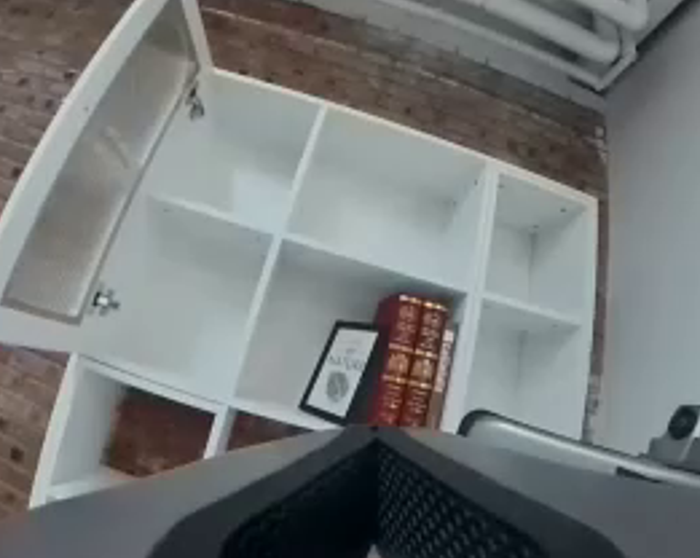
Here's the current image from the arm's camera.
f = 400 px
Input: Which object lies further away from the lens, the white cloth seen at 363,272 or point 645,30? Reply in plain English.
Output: The camera can't see the white cloth from here.
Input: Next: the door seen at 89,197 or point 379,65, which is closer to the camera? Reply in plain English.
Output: The door seen at 89,197 sits closer.
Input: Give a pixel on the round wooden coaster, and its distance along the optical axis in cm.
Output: I don't see any round wooden coaster in this image.
